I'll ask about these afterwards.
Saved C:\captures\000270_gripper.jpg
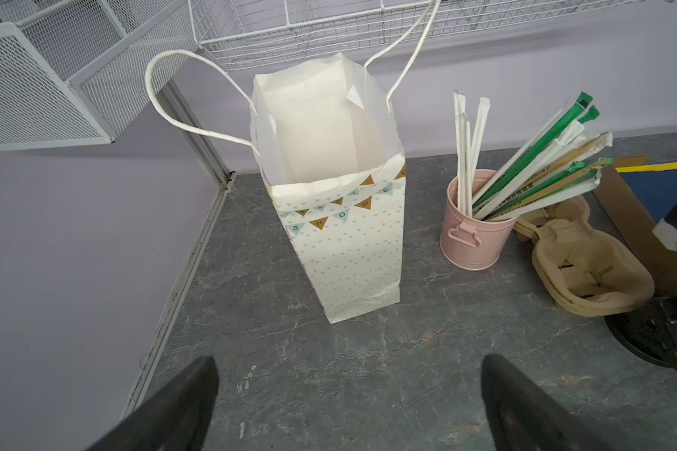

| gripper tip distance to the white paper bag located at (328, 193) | 139 millimetres |
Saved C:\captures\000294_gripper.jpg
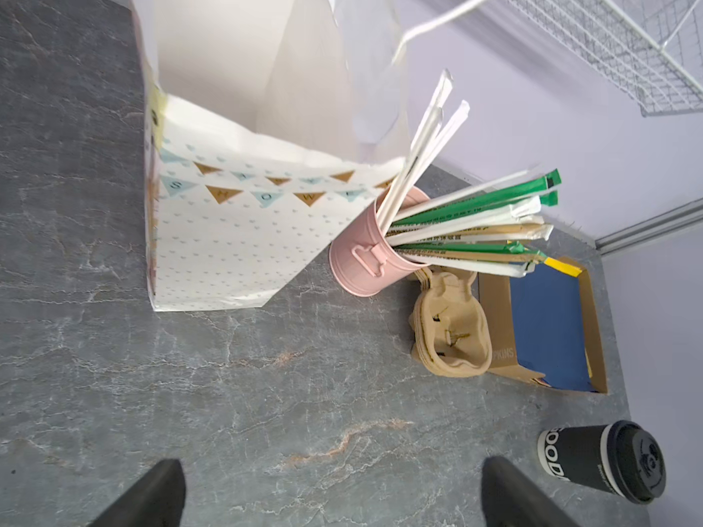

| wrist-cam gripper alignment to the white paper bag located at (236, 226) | 51 millimetres left, 28 millimetres up |
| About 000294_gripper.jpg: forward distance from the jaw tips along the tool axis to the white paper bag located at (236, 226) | 137 millimetres |
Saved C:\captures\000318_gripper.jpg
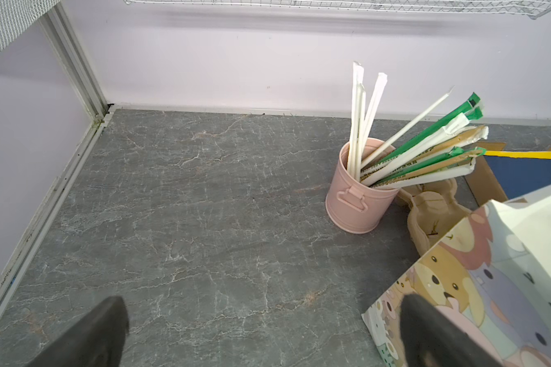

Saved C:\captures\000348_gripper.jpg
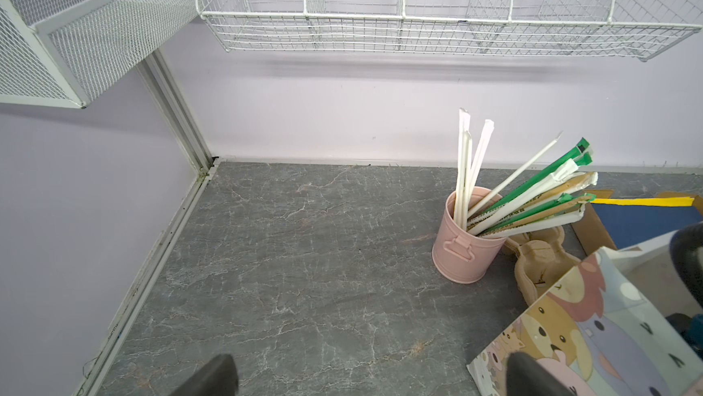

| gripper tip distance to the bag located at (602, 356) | 173 millimetres |
